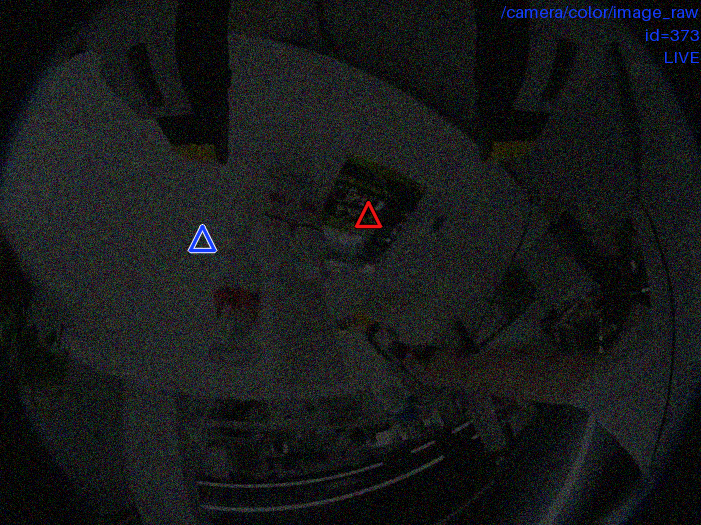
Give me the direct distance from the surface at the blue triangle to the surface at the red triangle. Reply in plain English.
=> I get 0.216 metres.
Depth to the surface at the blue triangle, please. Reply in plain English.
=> That's 0.248 metres.
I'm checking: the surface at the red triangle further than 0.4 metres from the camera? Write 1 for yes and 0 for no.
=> 0
